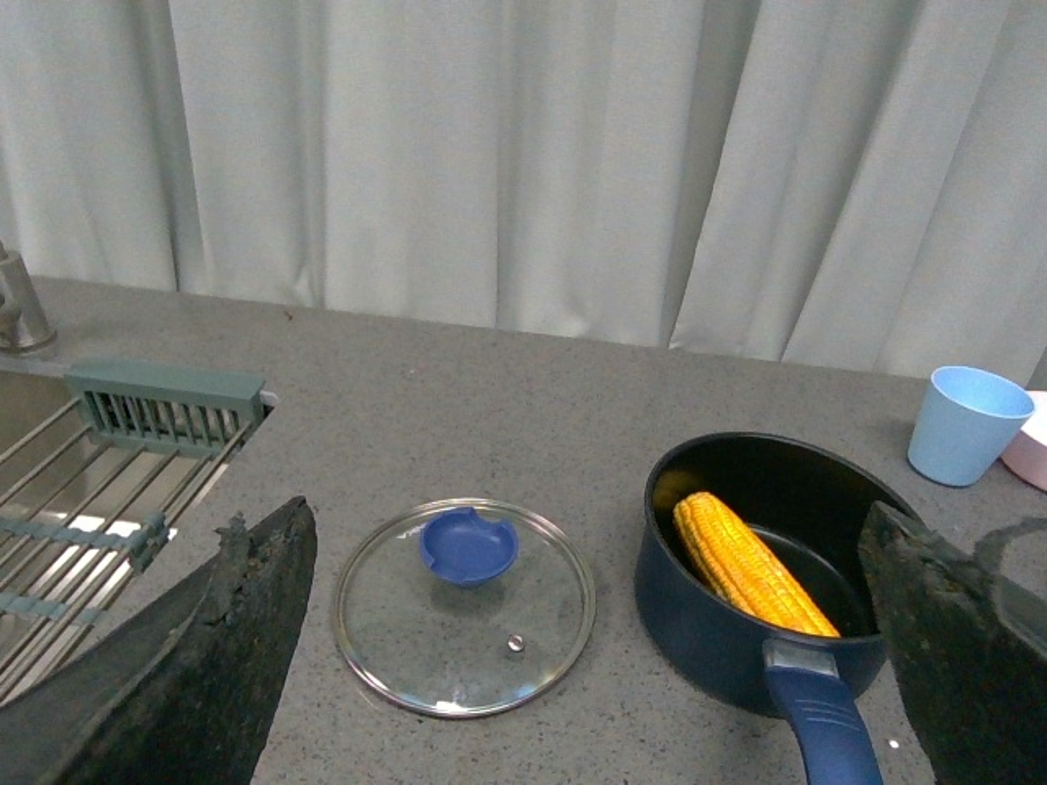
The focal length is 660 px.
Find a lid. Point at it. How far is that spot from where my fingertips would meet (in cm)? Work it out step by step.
Where the fingertips would meet: pixel (588, 521), depth ≈ 10.2 cm
Lid: pixel (449, 641), depth ≈ 39.5 cm
Ahead = object depth - fingertip depth = 39.5 - 10.2 = 29.3 cm
Right of the fingertips ≈ -5.5 cm
Down from the fingertips ≈ 12.6 cm
Total distance = √(ahead² + right² + down²) = √(29.3² + (-5.5)² + 12.6²) = 32.4 cm
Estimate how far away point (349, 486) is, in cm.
51.0
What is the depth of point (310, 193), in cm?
69.7
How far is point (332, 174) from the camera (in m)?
0.67
